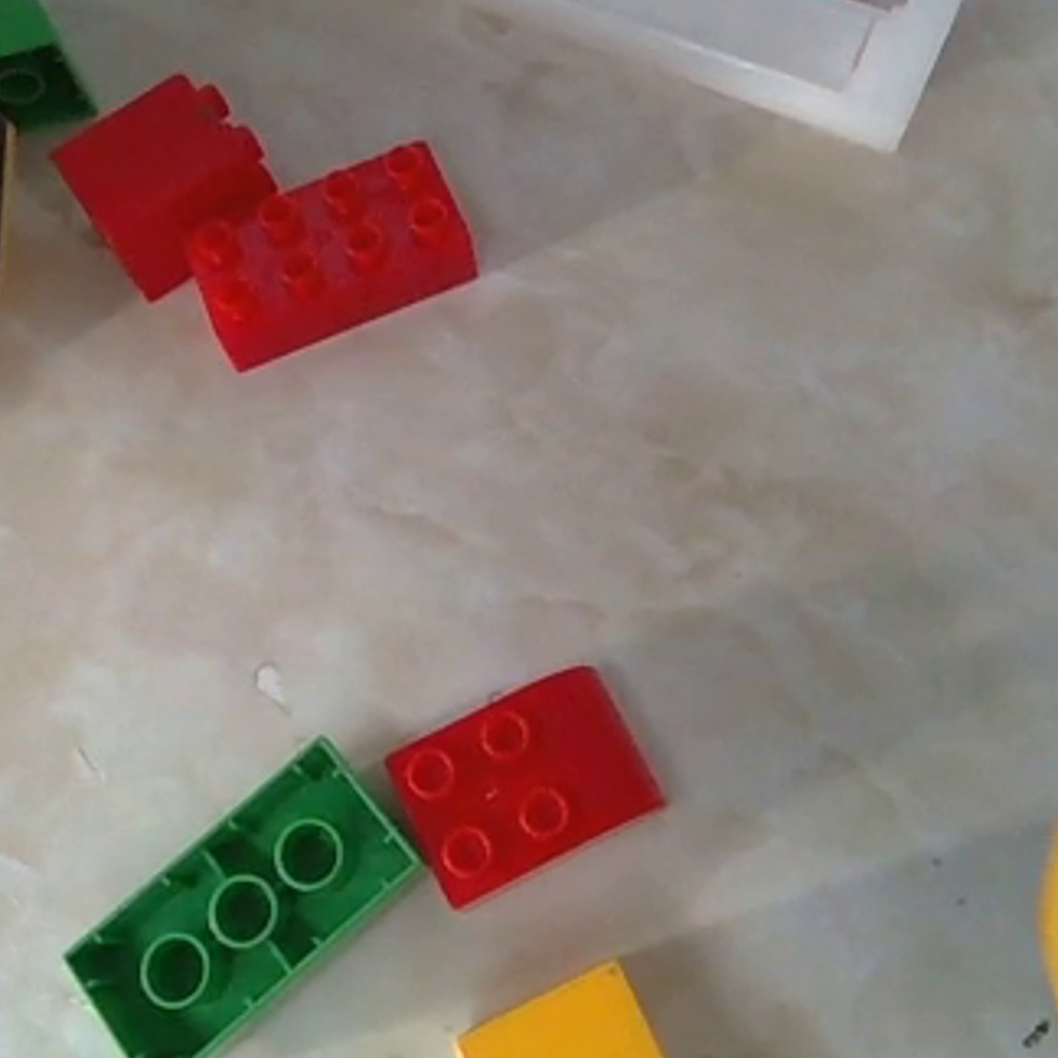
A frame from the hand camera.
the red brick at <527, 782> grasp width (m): 0.03
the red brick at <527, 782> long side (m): 0.05
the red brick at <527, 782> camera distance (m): 0.25
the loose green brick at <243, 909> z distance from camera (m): 0.24
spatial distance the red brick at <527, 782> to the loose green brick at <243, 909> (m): 0.06
